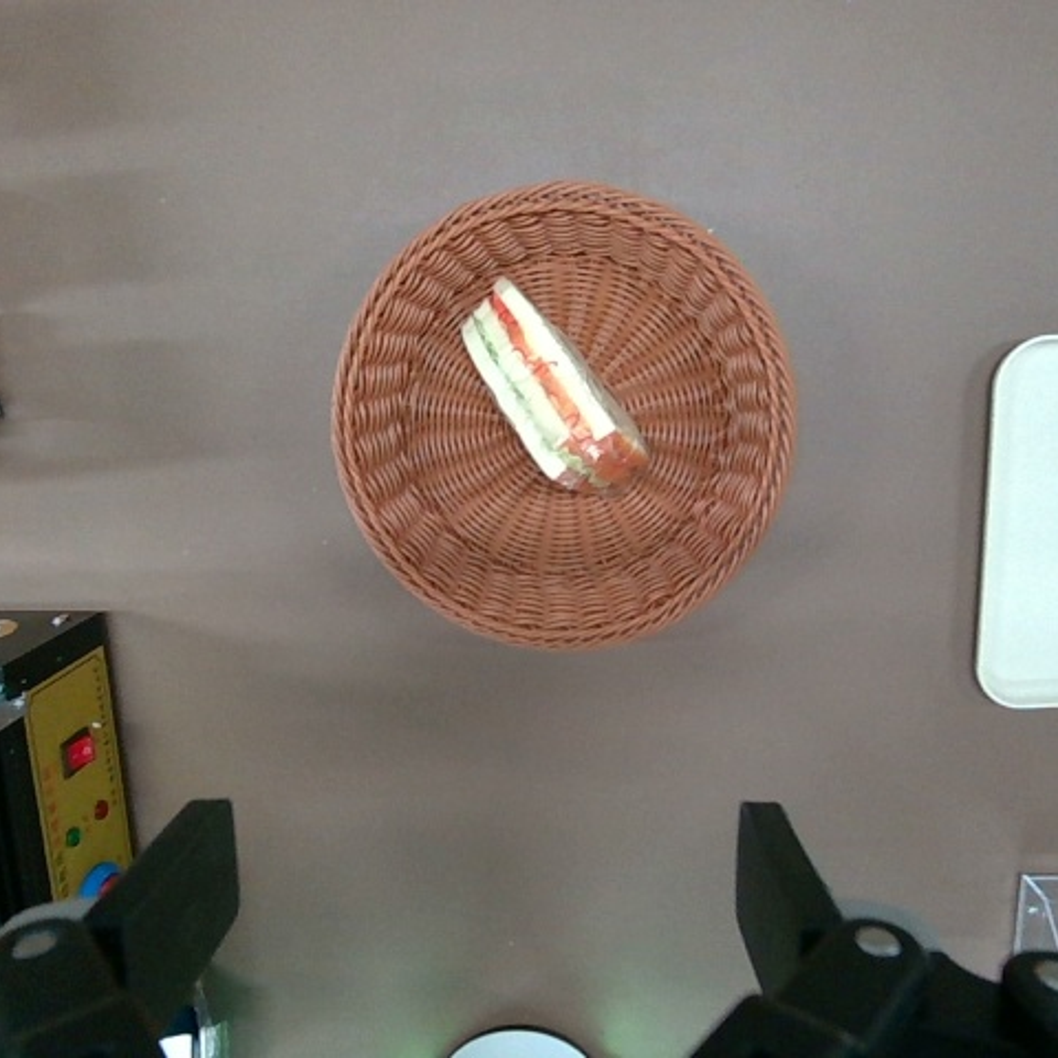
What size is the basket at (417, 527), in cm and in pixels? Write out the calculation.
Physical size ≈ 29.0 cm
Opposite edges: (564, 184), (564, 646)
Apparent size = 646 - 184 = 462 px
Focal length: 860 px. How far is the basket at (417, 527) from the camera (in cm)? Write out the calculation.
Depth = focal length · physical size / apparent size = 860 · 29.0 / 462 = 54.0 cm
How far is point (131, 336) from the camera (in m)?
0.589
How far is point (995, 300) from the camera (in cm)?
56.6
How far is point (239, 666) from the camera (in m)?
0.640
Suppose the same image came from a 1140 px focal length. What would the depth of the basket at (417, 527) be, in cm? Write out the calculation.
Depth = focal length · physical size / apparent size = 1140 · 29.0 / 462 = 71.6 cm
